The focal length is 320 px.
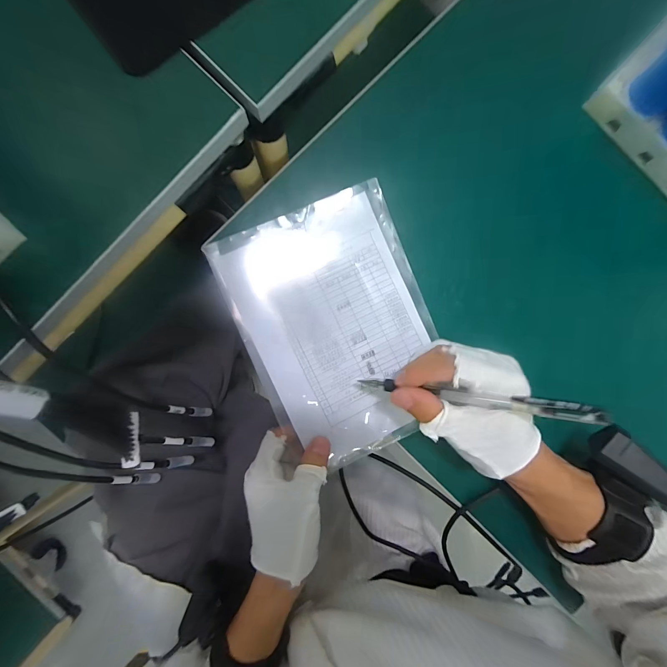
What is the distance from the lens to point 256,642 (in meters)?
0.265

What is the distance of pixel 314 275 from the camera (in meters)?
0.296

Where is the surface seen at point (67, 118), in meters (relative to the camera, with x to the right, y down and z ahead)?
(-0.318, -0.257, 0.387)

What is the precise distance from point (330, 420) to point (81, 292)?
0.215 metres

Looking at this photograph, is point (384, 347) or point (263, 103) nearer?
point (263, 103)

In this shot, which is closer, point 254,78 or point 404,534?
point 254,78

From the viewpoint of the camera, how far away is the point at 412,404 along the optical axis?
230 mm

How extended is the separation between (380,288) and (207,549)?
33.9 cm

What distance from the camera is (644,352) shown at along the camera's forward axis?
328 millimetres

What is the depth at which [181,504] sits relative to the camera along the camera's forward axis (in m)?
0.373

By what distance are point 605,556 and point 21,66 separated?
71.2 centimetres

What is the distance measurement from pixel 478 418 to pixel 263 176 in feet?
0.928

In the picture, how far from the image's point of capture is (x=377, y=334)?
0.301 meters

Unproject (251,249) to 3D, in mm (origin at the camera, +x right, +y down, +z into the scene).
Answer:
(-73, -74, 287)

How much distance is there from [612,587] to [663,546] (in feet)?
0.169

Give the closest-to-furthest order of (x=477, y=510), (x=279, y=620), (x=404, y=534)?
(x=279, y=620), (x=477, y=510), (x=404, y=534)

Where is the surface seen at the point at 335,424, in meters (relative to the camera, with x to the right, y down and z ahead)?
(0.002, 0.084, 0.296)

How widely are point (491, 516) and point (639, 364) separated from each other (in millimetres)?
217

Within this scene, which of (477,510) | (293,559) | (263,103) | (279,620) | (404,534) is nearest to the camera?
(263,103)

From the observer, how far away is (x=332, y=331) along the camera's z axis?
299mm

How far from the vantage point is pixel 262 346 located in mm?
289

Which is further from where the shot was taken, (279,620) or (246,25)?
(279,620)

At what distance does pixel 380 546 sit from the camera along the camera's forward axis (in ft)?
1.235
